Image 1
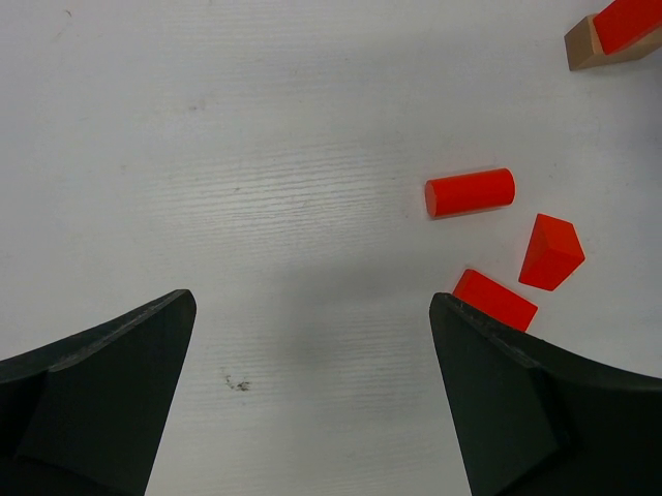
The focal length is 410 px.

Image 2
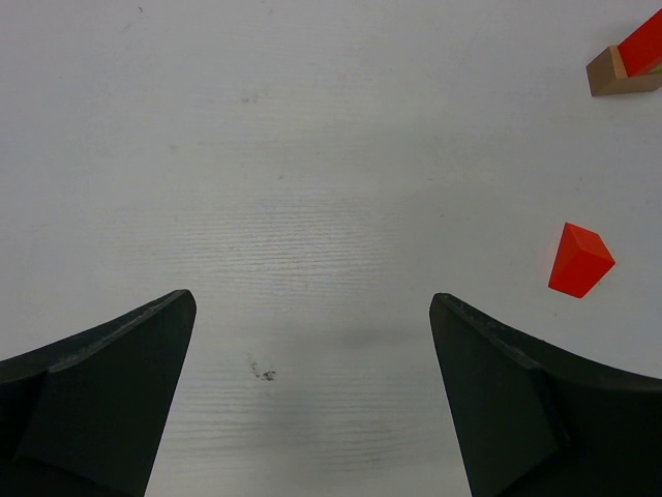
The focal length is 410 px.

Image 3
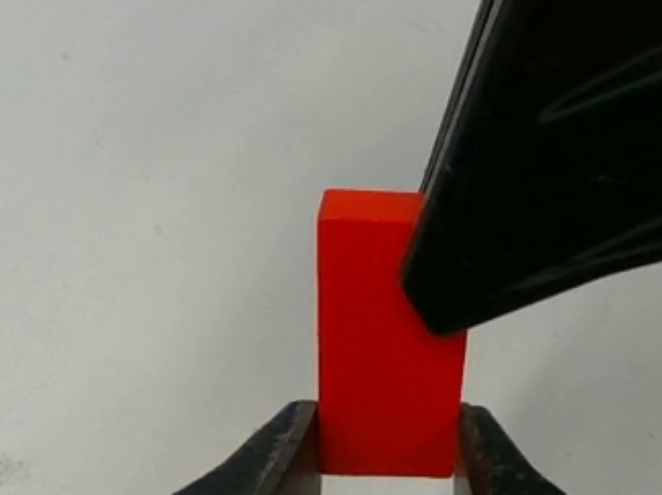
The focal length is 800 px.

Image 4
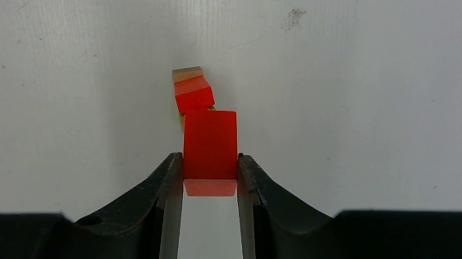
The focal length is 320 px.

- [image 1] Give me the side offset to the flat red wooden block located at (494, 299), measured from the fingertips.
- My estimate is 4.4 inches right.
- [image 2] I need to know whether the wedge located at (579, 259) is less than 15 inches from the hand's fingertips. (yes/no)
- Yes
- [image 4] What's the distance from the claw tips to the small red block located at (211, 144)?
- It's 0.3 inches.
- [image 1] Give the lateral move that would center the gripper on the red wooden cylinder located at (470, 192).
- Close to 3.6 inches right.
